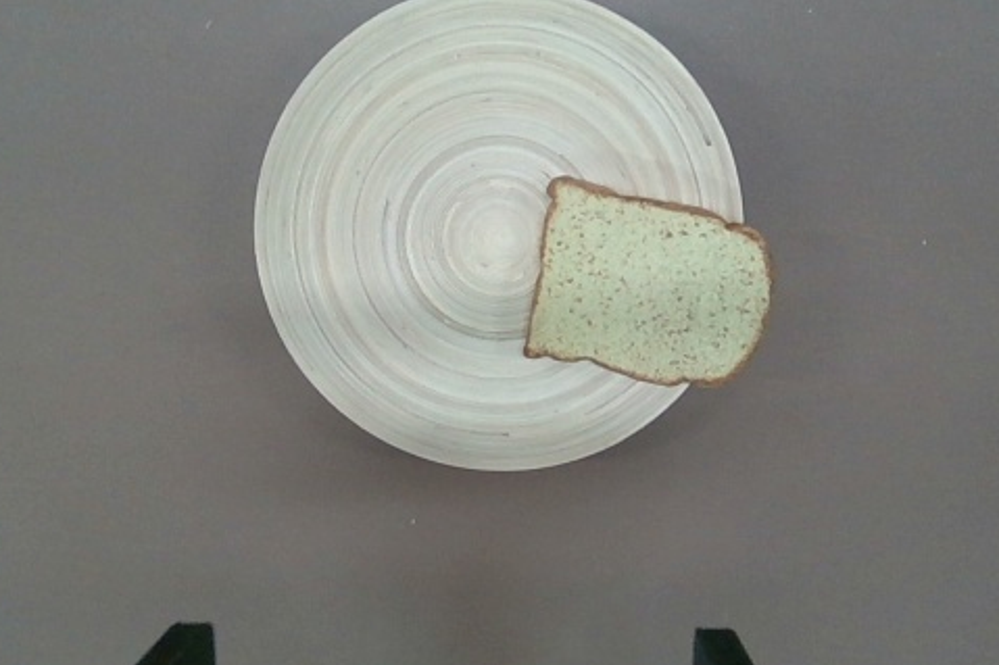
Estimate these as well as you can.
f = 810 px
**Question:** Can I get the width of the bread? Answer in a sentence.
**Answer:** The physical width of the bread comes out to 13.9 cm.

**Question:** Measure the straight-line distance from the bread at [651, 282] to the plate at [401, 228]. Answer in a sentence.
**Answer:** distance from the bread to the plate is roughly 16.2 cm

